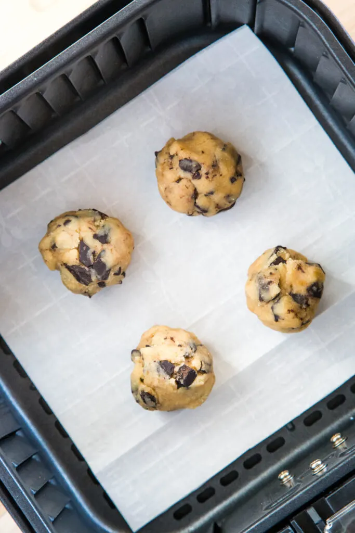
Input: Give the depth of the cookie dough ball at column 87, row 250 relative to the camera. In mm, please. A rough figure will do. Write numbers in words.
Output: four hundred twenty millimetres
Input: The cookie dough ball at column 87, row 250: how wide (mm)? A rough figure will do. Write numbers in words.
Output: forty-four millimetres
